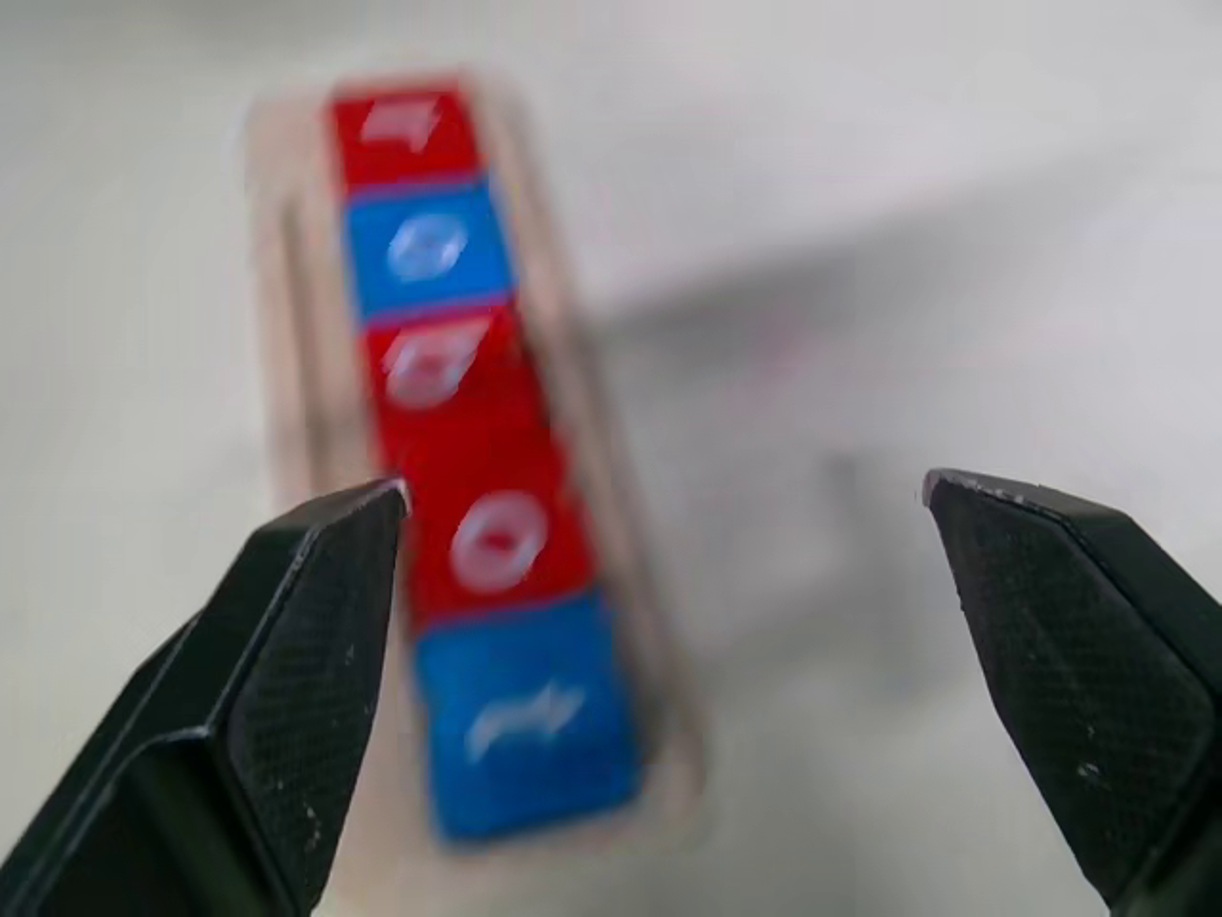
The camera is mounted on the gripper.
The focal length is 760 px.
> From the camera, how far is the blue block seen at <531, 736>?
approximately 0.108m
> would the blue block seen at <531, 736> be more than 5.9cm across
no
